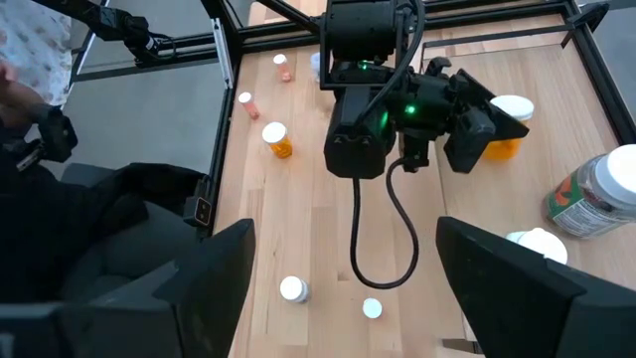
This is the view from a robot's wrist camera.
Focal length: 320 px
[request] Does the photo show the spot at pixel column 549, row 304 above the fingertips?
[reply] No.
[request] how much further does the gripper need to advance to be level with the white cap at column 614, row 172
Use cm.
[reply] About 16.5 cm.
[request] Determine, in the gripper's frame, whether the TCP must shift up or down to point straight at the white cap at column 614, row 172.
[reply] Down.
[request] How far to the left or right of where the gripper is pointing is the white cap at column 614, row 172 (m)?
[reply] Right by 0.243 m.
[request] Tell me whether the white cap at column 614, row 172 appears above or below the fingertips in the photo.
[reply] Above.
